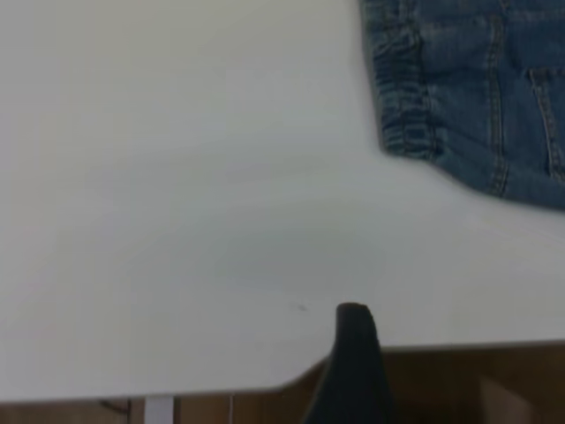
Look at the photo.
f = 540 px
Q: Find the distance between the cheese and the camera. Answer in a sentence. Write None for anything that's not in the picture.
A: None
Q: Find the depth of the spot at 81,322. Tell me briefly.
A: Somewhere near 38.9 centimeters.
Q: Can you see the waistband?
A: Yes
